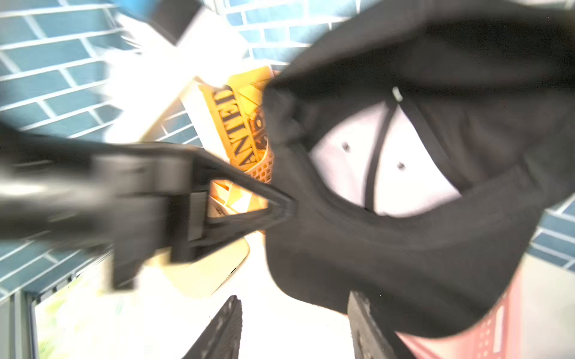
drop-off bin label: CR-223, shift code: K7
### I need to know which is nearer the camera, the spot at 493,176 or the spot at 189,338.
The spot at 493,176.

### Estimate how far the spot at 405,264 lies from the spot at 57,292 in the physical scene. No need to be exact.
72 centimetres.

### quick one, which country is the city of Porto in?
Porto is in Portugal.

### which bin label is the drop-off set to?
The drop-off bin label is CR-223.

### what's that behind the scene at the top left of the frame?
a blue brick-pattern wall

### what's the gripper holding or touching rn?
Its jaw tips are on a black, soft-looking item.

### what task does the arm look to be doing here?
It seems to be picking up or moving a dark, fabric-like item.

